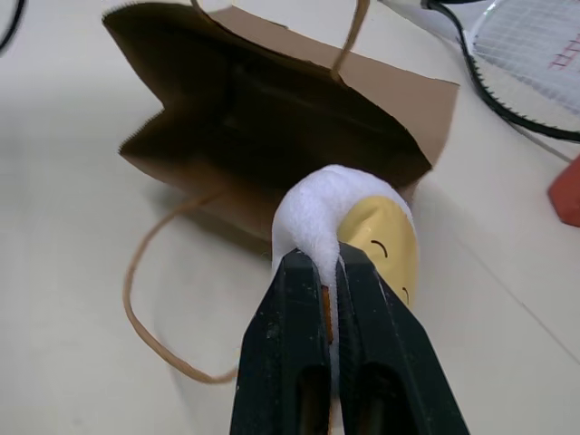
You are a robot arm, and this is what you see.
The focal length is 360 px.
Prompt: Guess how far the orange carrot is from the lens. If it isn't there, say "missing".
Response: missing

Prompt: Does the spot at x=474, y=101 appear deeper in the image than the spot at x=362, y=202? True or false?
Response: true

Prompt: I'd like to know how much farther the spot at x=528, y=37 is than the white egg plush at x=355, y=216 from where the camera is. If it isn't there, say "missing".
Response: 15.4 inches more distance.

